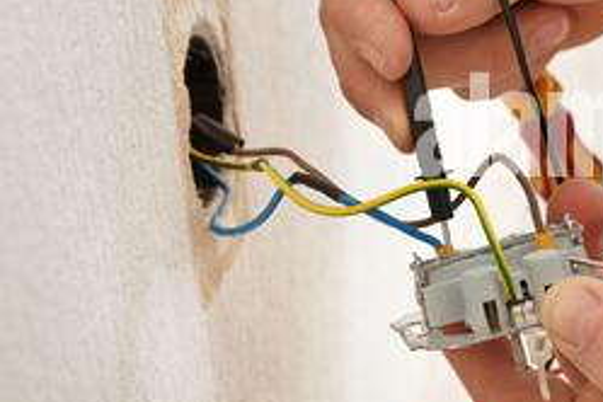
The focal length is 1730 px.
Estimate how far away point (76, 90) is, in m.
0.553
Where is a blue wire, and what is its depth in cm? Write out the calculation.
Pixel: (277, 204)
Edge pixels: (219, 204), (441, 243)
Apparent size = sqrt((441 - 219)^2 + (243 - 204)^2) = 225 px
Physical size ≈ 8.7 cm
Distance = focal length * physical size / apparent size = 1730 * 8.7 / 225 = 66.9 cm
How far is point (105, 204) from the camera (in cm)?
57.6
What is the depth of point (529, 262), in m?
0.607
